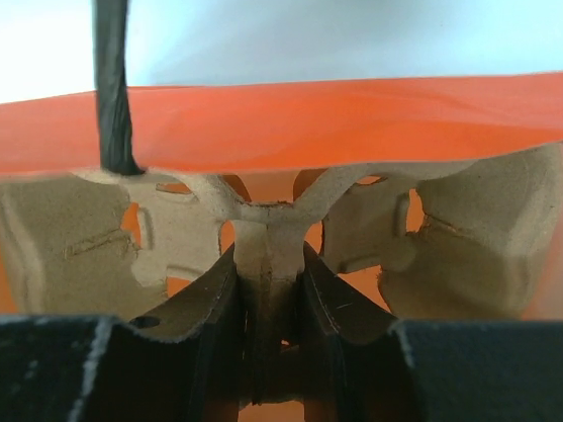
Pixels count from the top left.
Assess if the cardboard carrier located at (x=452, y=228) is at a larger distance from the camera than point (x=423, y=169).
yes

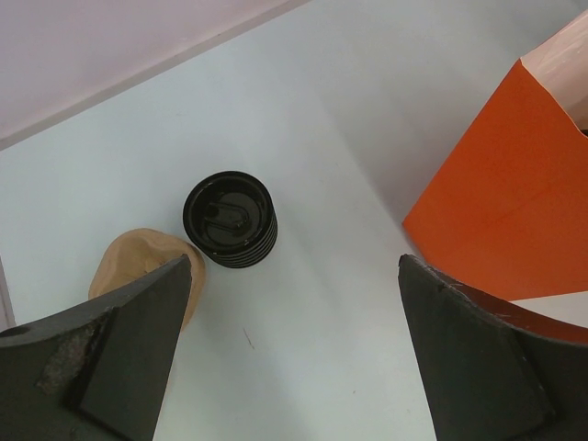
Assess if the black lid located at (x=231, y=221) is at a larger distance from the camera than point (x=556, y=241).
yes

